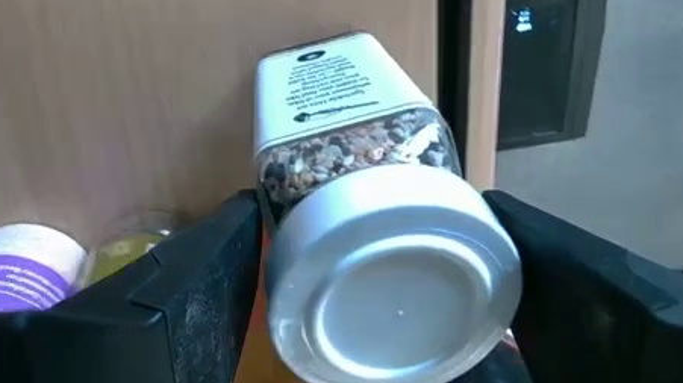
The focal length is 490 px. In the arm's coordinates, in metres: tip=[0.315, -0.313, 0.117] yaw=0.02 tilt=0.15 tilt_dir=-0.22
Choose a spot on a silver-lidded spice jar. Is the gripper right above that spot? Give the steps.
Silver-lidded spice jar: at (358, 200)
Where the gripper would land: (375, 209)
Offset right in the image ≈ -0.010 m
Offset up in the image ≈ 0.017 m
Image right, in the arm's axes = (cos(yaw), sin(yaw)) = (cos(0.02), sin(0.02)) = (1.000, 0.020)
Image up, in the arm's axes = (-sin(yaw), cos(yaw)) = (-0.020, 1.000)
Move = offset right × image right + offset up × image up = -0.010 × (1.000, 0.020) + 0.017 × (-0.020, 1.000) = (-0.010, 0.017) m
Target = tip + move = (0.315, -0.313) + (-0.010, 0.017) = (0.305, -0.296) m
Distance to move = √((-0.010)² + 0.017²) = 0.01972 m
Lined up (within 0.02 m)? 0.01972 < 0.02, so yes
